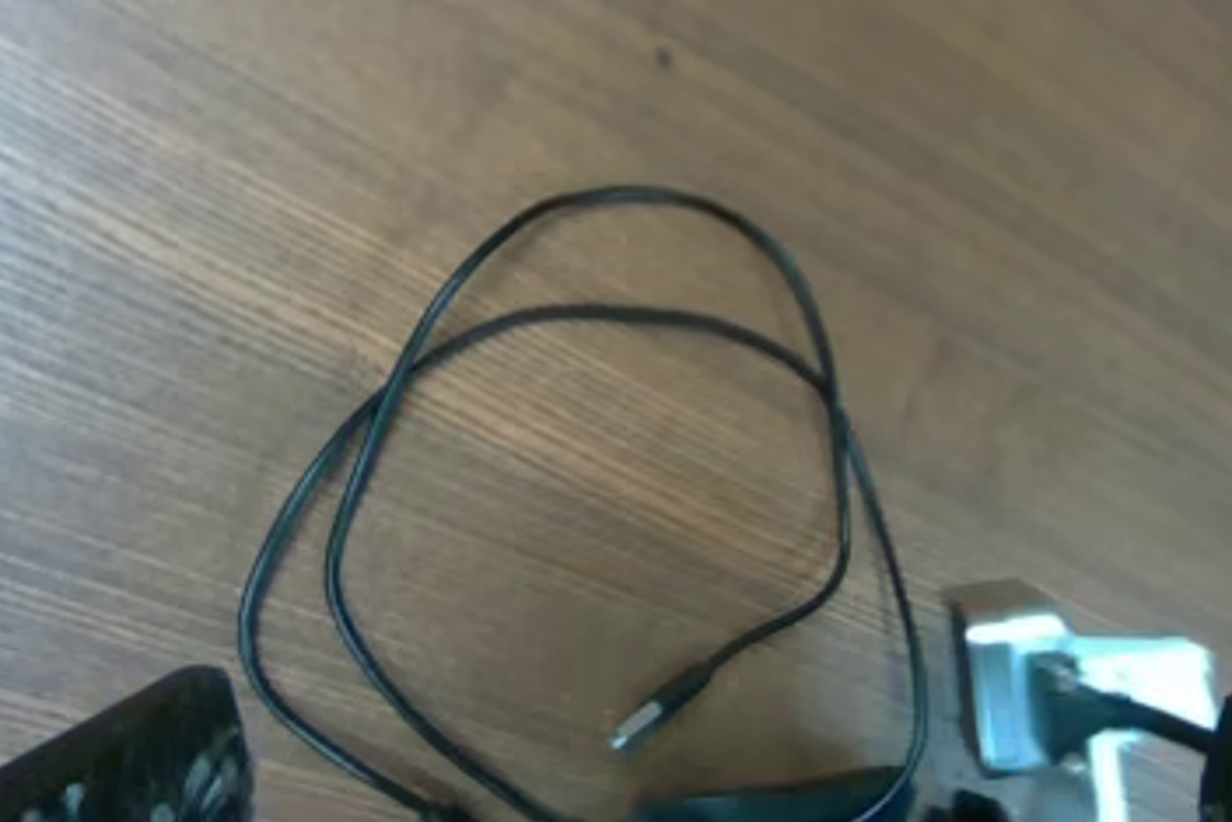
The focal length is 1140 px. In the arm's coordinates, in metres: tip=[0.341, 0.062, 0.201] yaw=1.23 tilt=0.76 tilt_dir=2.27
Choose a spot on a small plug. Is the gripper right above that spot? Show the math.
Small plug: pixel (687, 683)
Spot straight below the gripper: (364, 599)
Gap right in the image ~ 0.089 m
Gap up in the image ~ -0.024 m
Image right, in the arm's axes = (cos(yaw), sin(yaw)) = (cos(1.23), sin(1.23)) = (0.334, 0.942)
Image up, in the arm's axes = (-sin(yaw), cos(yaw)) = (-0.942, 0.334)
Move = gap right * image right + gap up * image up = 0.089 * (0.334, 0.942) + (-0.024) * (-0.942, 0.334) = (0.052, 0.076) m
Target = tip + move = (0.341, 0.062) + (0.052, 0.076) = (0.393, 0.138) m
Distance to move = sqrt(0.052**2 + 0.076**2) = 0.092 m
Lined up (within 0.02 m)? 0.092 >= 0.02, so no
